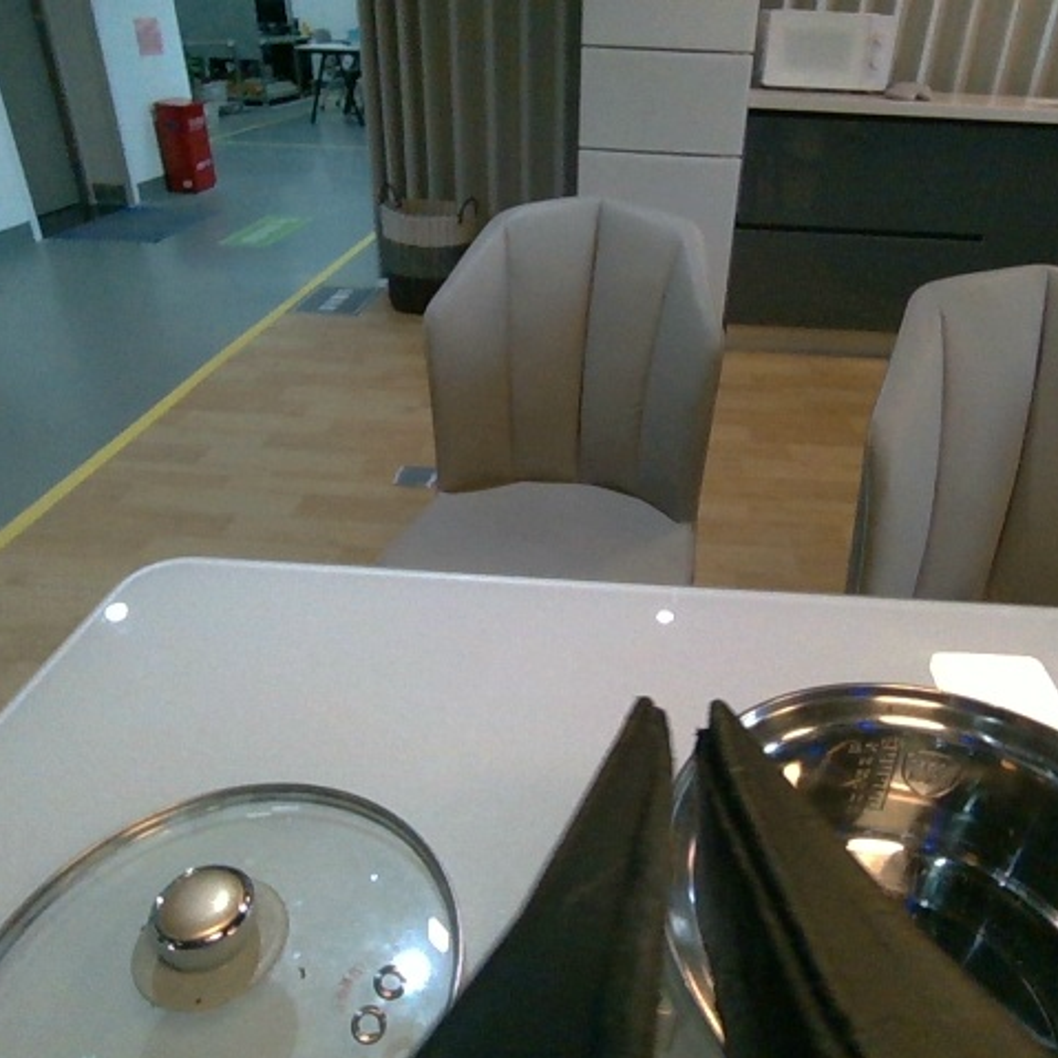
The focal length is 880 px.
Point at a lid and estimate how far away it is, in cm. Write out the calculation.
Location: (272, 922)
Edge pixels: (7, 922), (456, 922)
Size in pixels = 456 − 7 = 449 px
True size ≈ 23.4 cm
Depth = focal length × true size / size in pixels = 880 × 23.4 / 449 = 45.9 cm
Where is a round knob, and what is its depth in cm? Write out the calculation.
Location: (204, 926)
Edge pixels: (148, 921), (250, 916)
Size in pixels = √((250 − 148)² + (921 − 916)²) = 102 px
True size ≈ 4.6 cm
Depth = focal length × true size / size in pixels = 880 × 4.6 / 102 = 39.7 cm
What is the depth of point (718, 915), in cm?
8.5
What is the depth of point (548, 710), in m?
0.637
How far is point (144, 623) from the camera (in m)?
0.708
